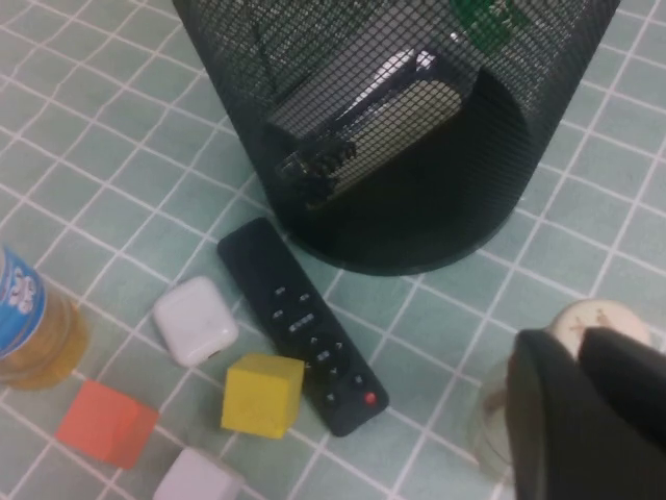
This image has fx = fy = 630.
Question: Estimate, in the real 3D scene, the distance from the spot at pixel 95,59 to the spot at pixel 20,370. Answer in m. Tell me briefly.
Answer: roughly 0.280 m

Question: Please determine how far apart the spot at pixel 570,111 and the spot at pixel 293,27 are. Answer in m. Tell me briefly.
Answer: Looks like 0.287 m.

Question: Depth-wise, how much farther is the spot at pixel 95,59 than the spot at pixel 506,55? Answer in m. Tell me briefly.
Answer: 0.287 m more distance.

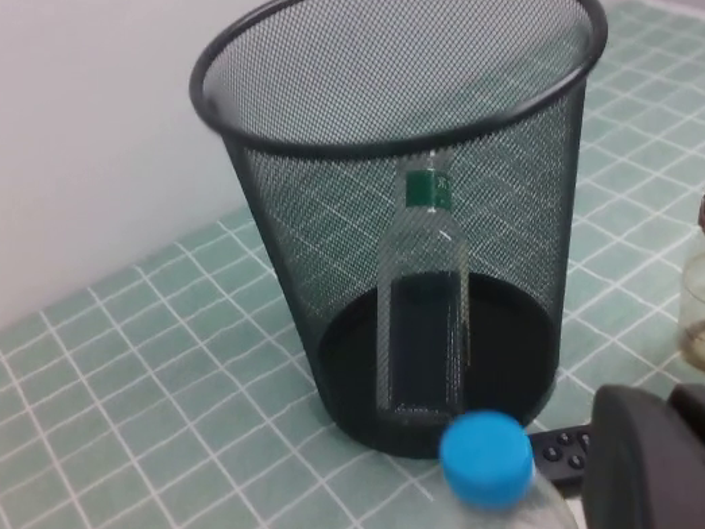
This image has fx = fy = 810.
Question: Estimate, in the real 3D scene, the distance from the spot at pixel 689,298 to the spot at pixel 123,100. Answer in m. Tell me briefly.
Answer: roughly 0.485 m

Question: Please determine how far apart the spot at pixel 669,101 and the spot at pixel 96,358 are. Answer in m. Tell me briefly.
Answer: Looks like 0.610 m.

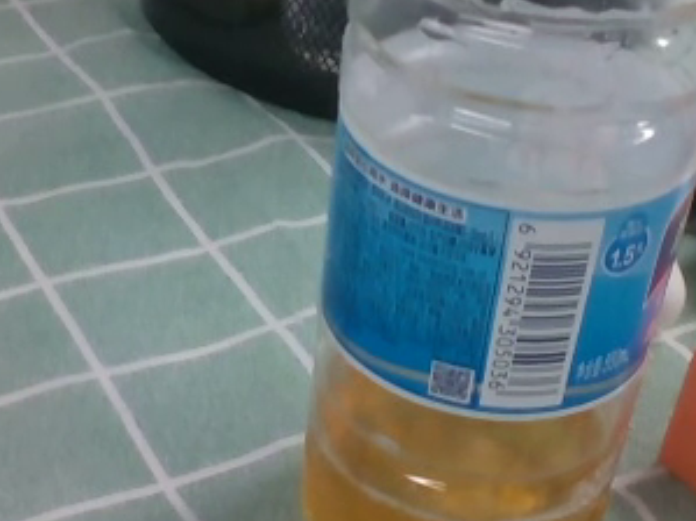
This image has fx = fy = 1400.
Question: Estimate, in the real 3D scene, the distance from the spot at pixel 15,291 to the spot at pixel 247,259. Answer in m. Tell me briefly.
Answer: roughly 0.062 m

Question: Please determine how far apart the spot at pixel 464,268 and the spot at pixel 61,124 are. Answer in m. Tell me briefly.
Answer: Looks like 0.225 m.

